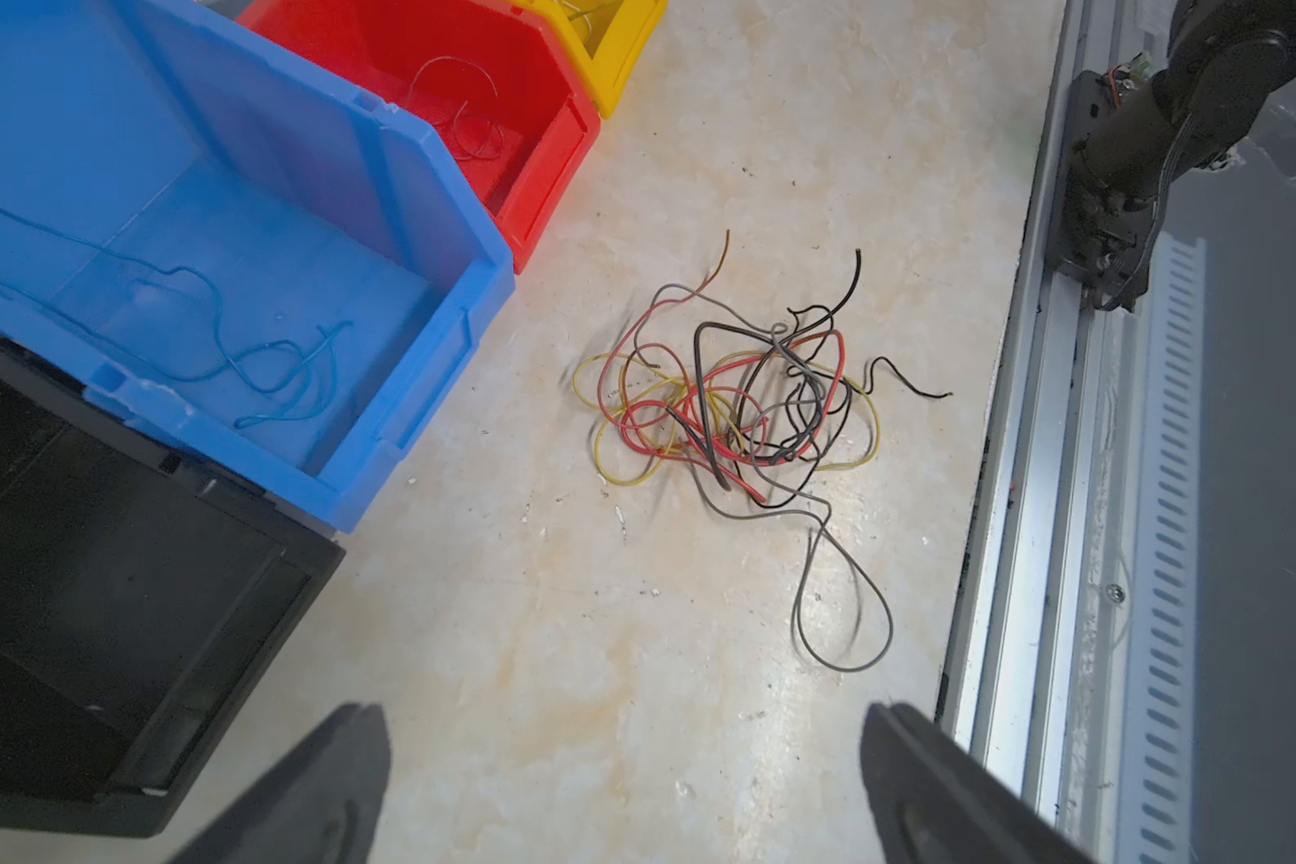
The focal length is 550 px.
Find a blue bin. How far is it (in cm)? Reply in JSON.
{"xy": [111, 174], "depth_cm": 30.0}
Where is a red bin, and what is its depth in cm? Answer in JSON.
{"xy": [461, 57], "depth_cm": 33.9}
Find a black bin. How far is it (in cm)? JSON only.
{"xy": [57, 587], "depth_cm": 25.7}
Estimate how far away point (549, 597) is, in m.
0.28
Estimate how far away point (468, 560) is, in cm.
28.5
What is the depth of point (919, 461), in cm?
33.3
